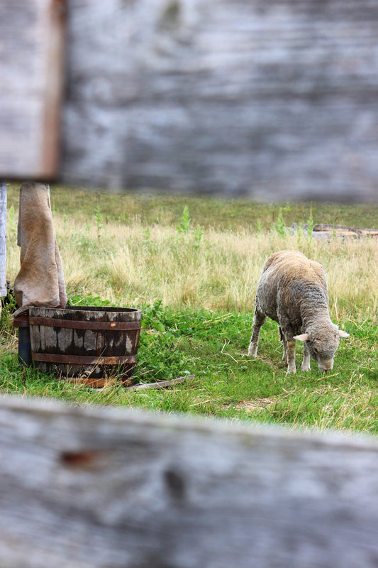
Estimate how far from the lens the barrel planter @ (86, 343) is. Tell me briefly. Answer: 4.90 meters.
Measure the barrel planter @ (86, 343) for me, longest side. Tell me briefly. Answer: Estimated 0.61 meters.
